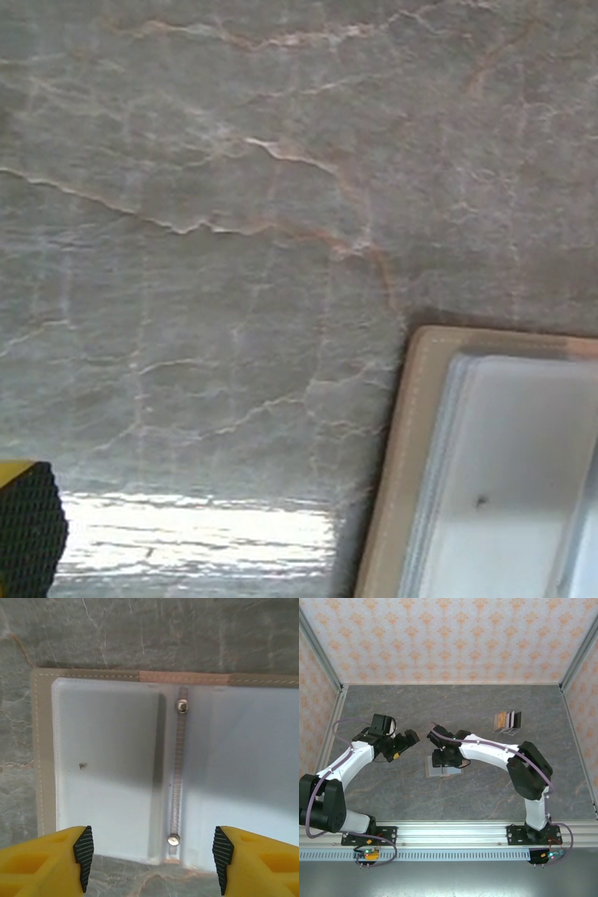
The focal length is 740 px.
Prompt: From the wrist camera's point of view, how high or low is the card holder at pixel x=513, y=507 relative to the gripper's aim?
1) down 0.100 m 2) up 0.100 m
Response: 1

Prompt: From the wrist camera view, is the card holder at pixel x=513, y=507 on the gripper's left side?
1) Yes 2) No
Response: 2

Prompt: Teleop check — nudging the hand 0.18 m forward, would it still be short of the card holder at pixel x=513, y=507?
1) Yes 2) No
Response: 2

